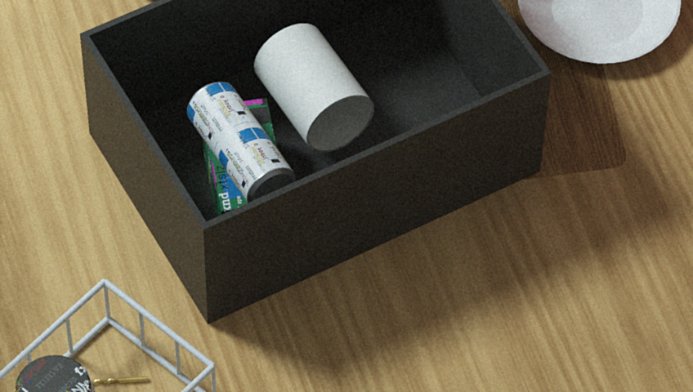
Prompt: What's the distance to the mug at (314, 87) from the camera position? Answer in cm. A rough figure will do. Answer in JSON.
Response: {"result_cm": 302}

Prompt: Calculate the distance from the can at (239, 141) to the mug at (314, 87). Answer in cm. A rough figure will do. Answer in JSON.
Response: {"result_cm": 11}

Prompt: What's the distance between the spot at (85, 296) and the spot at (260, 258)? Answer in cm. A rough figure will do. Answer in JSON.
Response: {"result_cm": 17}

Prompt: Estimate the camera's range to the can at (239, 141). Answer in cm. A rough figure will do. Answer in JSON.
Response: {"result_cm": 296}

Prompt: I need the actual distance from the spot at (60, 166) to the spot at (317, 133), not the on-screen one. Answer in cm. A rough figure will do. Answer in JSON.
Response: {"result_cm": 26}

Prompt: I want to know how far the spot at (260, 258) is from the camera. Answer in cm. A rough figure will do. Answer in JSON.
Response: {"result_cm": 296}

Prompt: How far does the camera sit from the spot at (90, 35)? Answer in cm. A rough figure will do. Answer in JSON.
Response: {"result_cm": 299}

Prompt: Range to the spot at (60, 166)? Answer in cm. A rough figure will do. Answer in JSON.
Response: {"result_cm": 311}

